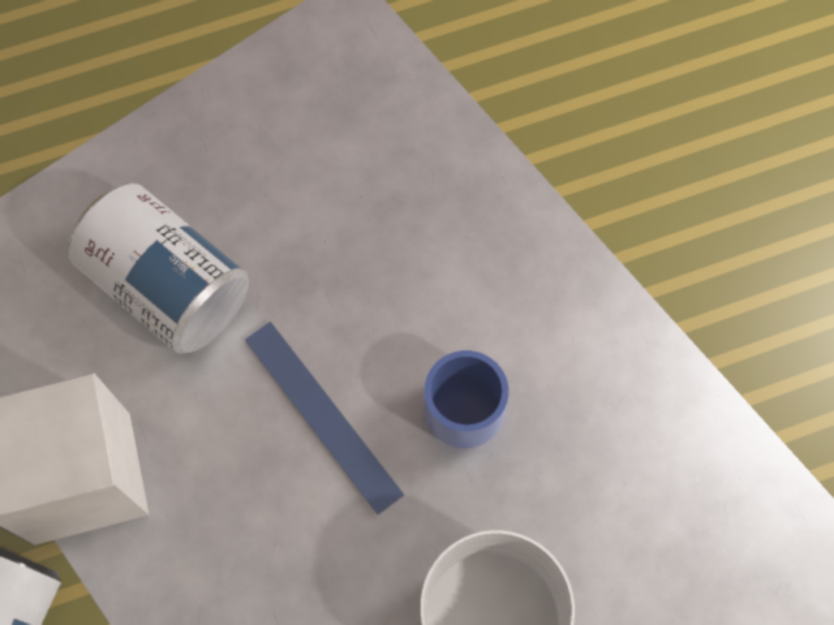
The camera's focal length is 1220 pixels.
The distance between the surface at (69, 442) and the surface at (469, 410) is 10.7 inches.
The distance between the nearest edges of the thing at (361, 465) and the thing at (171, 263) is 0.7 inches.
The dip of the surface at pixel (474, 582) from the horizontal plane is 0 deg.
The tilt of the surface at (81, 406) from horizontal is 0 deg.
